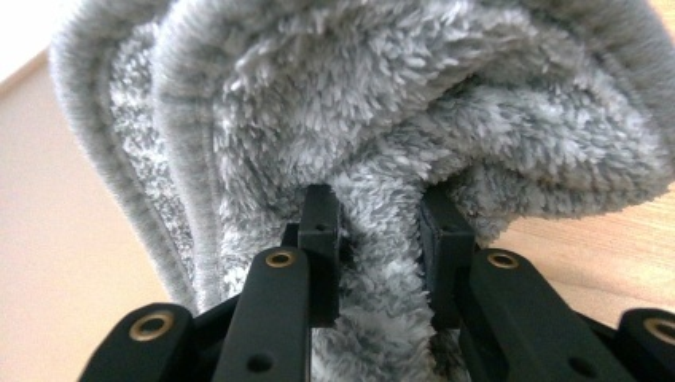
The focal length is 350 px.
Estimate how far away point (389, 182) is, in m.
0.09
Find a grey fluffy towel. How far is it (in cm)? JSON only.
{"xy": [382, 102], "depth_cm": 7.7}
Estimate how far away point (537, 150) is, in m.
0.08
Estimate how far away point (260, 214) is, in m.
0.10
